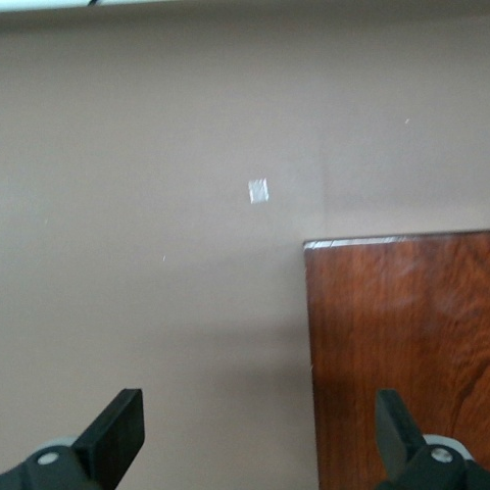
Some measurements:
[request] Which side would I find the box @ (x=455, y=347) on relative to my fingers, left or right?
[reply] right
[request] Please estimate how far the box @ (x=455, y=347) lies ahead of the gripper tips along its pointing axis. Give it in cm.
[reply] about 18 cm
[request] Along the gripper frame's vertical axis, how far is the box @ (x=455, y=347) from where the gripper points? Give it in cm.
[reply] down: 4 cm
